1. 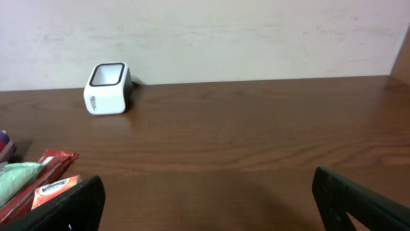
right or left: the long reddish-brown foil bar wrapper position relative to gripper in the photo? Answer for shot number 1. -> left
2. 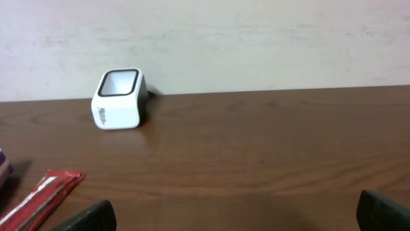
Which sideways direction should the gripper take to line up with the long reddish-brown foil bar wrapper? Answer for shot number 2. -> left
